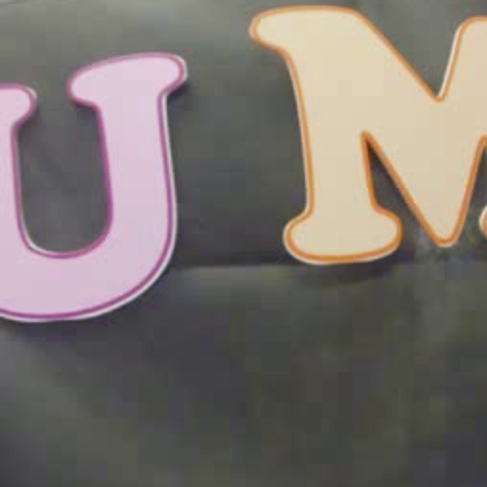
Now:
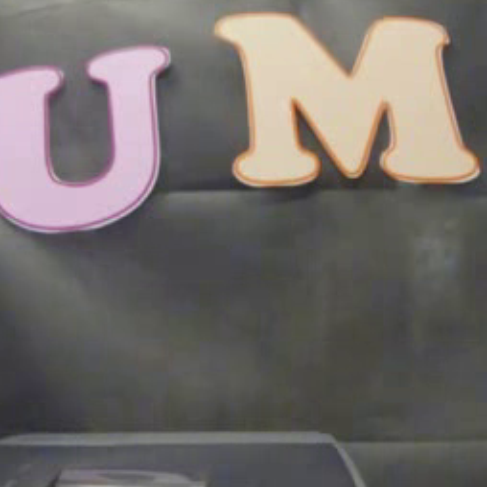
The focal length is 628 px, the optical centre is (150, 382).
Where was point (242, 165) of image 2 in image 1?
[297, 232]
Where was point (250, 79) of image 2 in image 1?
[303, 102]
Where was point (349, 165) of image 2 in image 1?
[442, 229]
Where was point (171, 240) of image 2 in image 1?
[195, 335]
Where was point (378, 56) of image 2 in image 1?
[470, 70]
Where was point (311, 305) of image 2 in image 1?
[385, 424]
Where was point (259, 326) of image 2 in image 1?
[316, 454]
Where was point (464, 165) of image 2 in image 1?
out of view
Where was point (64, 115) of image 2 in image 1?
[40, 155]
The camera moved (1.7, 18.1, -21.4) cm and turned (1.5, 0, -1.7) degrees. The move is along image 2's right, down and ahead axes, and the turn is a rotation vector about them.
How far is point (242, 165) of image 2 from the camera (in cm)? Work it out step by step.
In image 1: (297, 232)
Lens distortion: too large to triangulate
Depth by eye ≈ 78.4 cm
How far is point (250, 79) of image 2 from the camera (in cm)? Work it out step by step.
In image 1: (303, 102)
Lens distortion: too large to triangulate
Depth by eye ≈ 77.6 cm
